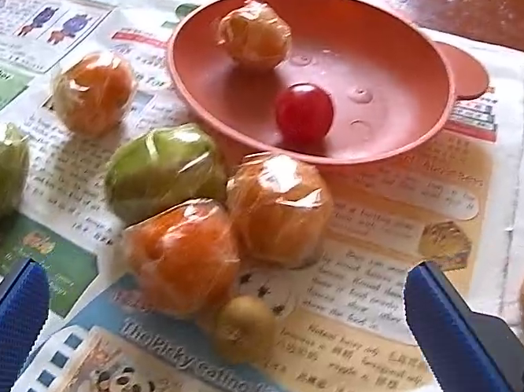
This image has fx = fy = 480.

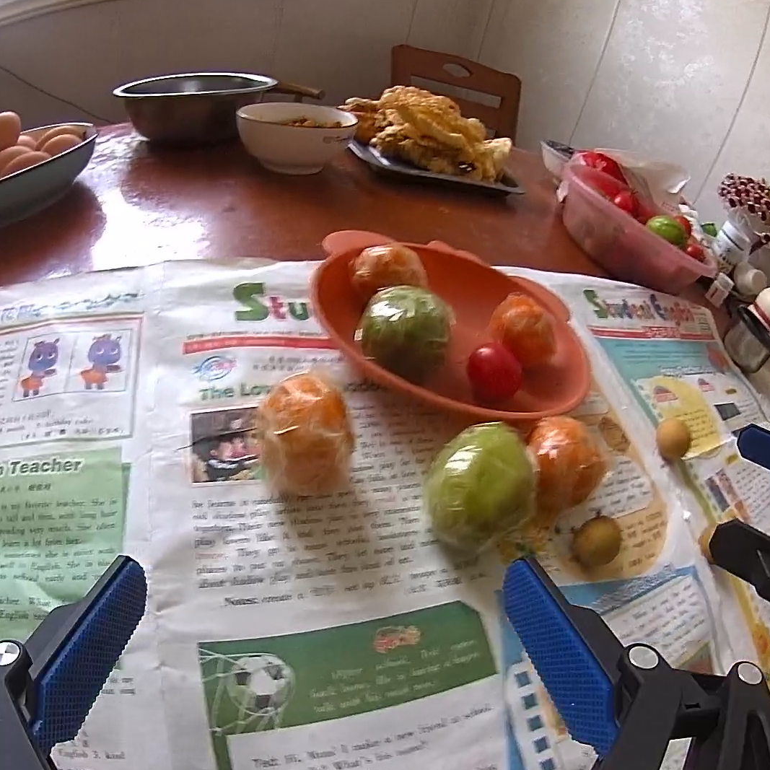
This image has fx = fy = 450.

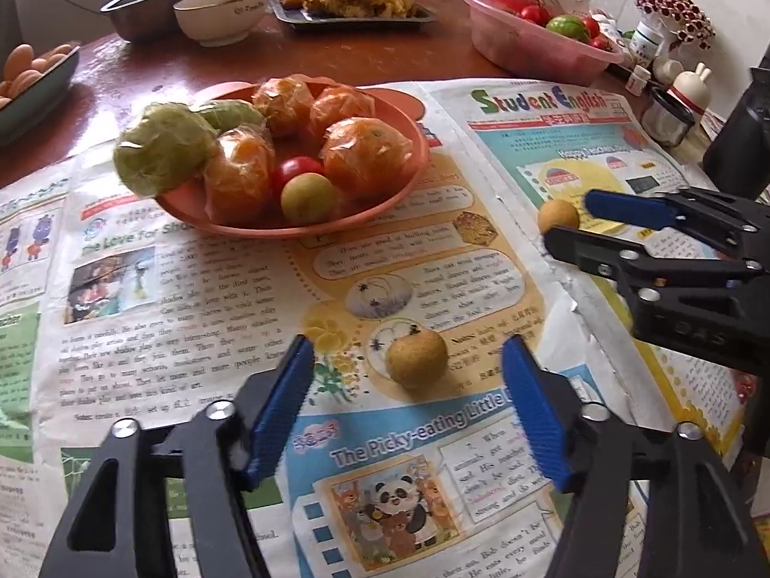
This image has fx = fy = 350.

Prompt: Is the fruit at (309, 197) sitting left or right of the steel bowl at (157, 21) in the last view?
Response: Right.

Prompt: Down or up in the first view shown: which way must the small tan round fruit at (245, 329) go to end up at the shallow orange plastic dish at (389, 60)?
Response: Up.

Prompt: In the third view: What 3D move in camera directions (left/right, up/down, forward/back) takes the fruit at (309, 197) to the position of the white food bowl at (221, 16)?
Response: Left 150 millimeters / up 222 millimeters / forward 120 millimeters.

